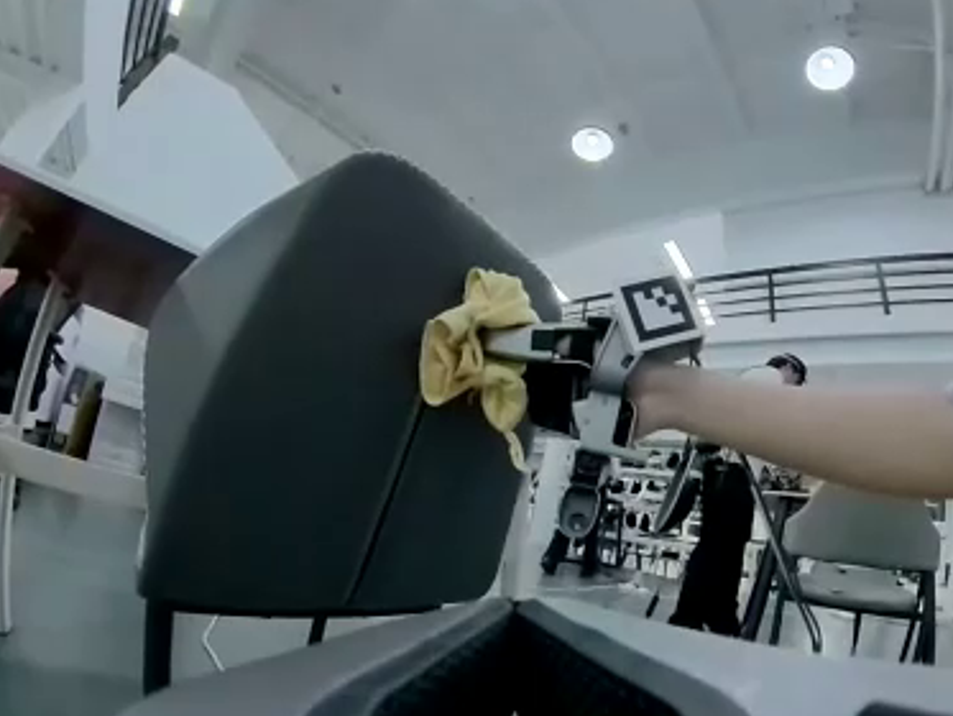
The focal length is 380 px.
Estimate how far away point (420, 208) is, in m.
0.31
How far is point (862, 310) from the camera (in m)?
3.23
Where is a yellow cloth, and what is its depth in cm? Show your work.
Position in the image: (456, 369)
Endpoints: (420, 362), (522, 371)
Apparent size = sqrt((522 - 420)^2 + (371 - 362)^2) = 102 px
True size ≈ 8.8 cm
Depth = focal length * true size / apparent size = 380 * 8.8 / 102 = 32.8 cm
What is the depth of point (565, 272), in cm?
768.6
